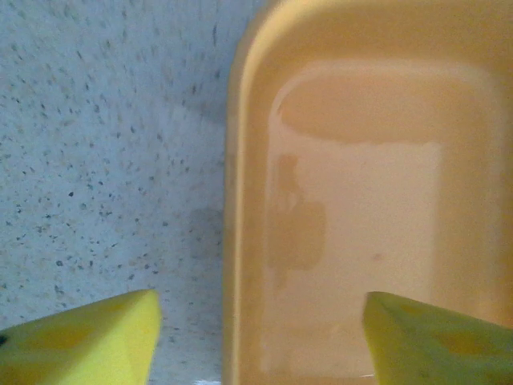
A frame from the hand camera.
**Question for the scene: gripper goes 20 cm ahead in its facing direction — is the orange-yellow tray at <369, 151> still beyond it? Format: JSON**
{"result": false}

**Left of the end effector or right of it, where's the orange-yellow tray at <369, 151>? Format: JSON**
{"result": "right"}

